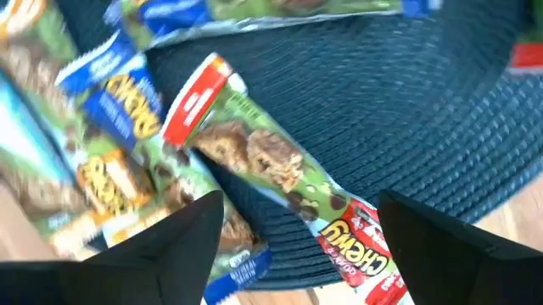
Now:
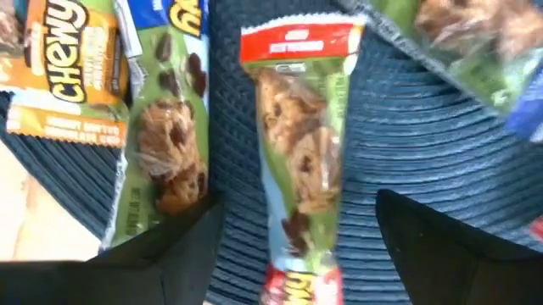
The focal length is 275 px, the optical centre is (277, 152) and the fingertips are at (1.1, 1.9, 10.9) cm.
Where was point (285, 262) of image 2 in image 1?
[315, 228]
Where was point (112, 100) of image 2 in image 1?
[148, 198]
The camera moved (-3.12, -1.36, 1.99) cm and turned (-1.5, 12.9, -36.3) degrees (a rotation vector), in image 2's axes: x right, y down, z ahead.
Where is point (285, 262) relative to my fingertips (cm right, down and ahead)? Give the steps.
Match in image 1: (315, 228)
Lens distortion: small
Without the rotation = (315, 228) rotated by (1.5, -12.9, 36.3) degrees = (206, 210)
Parallax in x = 206 - 285 = -79 px
Pixels from centre = 206 - 277 = -71 px
Depth = (focal length · move right - pixels from centre · move ahead) / parallax = (275 · (-3.12) - (-71) · 1.99) / (-79) = (-858 - (-141.29)) / (-79) = -716.71 / (-79) = 9.1 cm
Right of the camera = (x - centre x) · depth / focal length = (285 - 277) · 9.1 / 275 = 0.3 cm
Down from the camera = (y - centre y) · depth / focal length = (262 - 152) · 9.1 / 275 = 3.6 cm
Offset = (right, down, depth) - fingertips = (0.3, 3.6, 9.1) - (1.1, 1.9, 10.9) = (-0.8, 1.7, -1.8) cm
If I closed now, would that point be between the fingertips? maybe
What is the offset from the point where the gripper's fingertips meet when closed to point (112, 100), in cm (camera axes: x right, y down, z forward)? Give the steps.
Match in image 1: (148, 198)
Lens distortion: small
Without the rotation = (148, 198) rotated by (1.5, -12.9, 36.3) degrees = (66, 78)
Parallax in x = 66 - 112 = -46 px
Pixels from centre = 66 - 277 = -211 px
Depth = (focal length · move right - pixels from centre · move ahead) / parallax = (275 · (-3.12) - (-211) · 1.99) / (-46) = (-858 - (-419.89)) / (-46) = -438.11 / (-46) = 9.5 cm
Right of the camera = (x - centre x) · depth / focal length = (112 - 277) · 9.5 / 275 = -5.7 cm
Down from the camera = (y - centre y) · depth / focal length = (100 - 152) · 9.5 / 275 = -1.8 cm
Offset = (right, down, depth) - fingertips = (-5.7, -1.8, 9.5) - (1.1, 1.9, 10.9) = (-6.8, -3.7, -1.4) cm
If I closed now, would that point be between the fingertips? no
